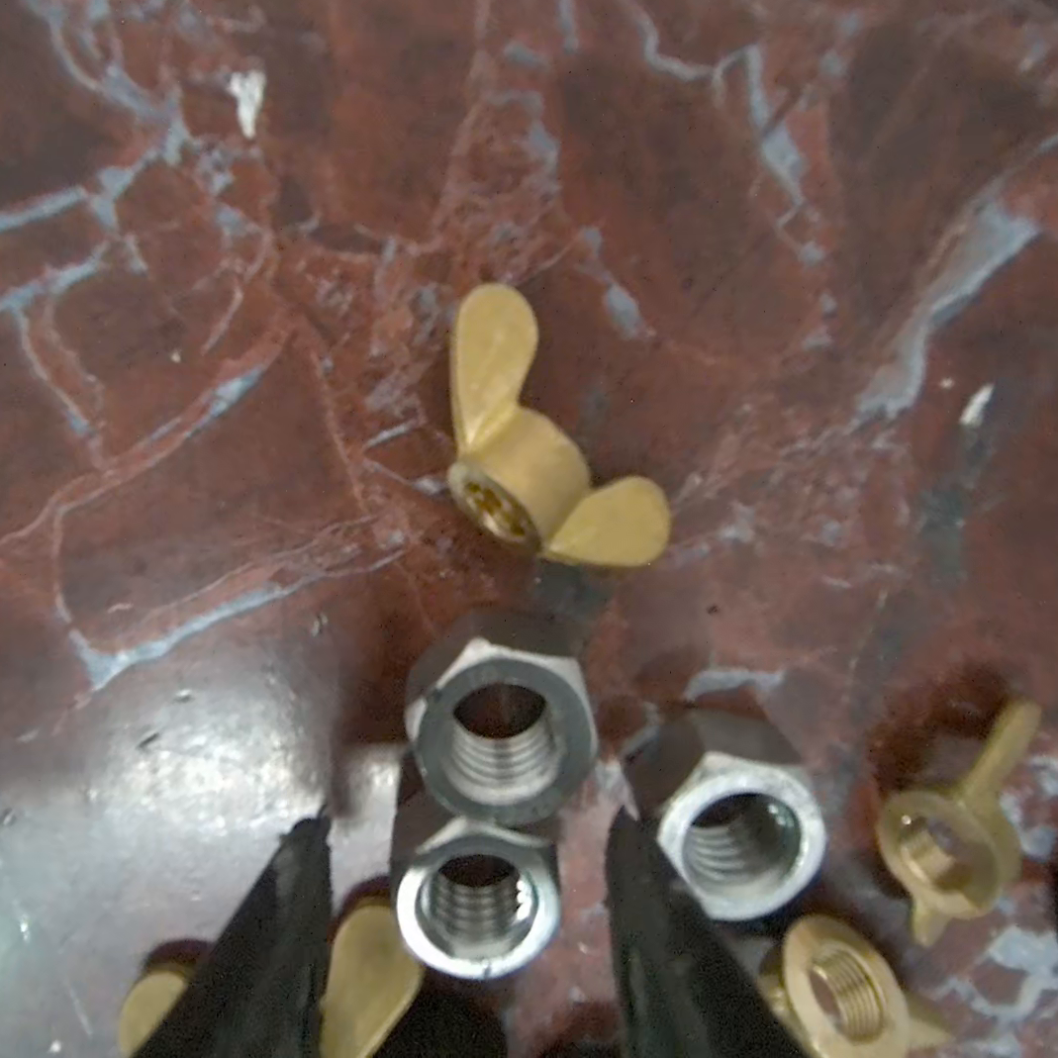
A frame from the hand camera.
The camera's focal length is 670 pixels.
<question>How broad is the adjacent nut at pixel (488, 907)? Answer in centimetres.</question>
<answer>It measures about 2.5 cm.</answer>
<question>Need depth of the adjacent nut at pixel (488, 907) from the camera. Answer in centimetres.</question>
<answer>10.1 cm or so.</answer>
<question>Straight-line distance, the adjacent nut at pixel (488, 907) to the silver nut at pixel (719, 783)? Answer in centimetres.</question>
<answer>~3.9 cm</answer>
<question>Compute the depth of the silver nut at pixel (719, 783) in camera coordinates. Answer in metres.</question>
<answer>Estimated at 0.091 m.</answer>
